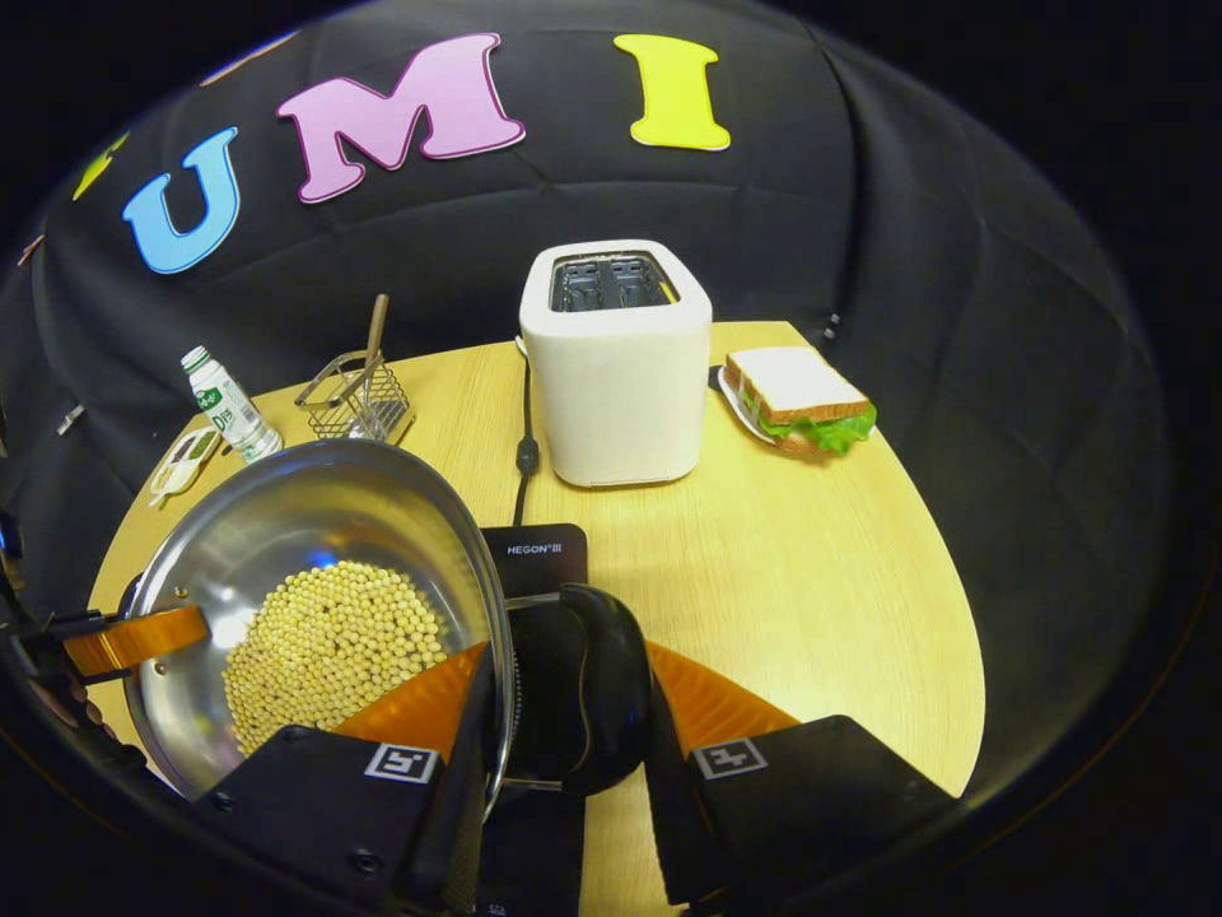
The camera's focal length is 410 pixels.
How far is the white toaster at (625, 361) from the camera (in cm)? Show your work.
Real size ≈ 11.6 cm
Endpoints: (532, 369), (709, 354)
Size in pixels = √((709 - 532)² + (369 - 354)²) = 178 px
Distance from the camera = focal length × real size / size in pixels = 410 × 11.6 / 178 = 26.7 cm
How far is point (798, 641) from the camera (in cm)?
21.6
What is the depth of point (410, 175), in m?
0.435
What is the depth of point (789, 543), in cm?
27.1
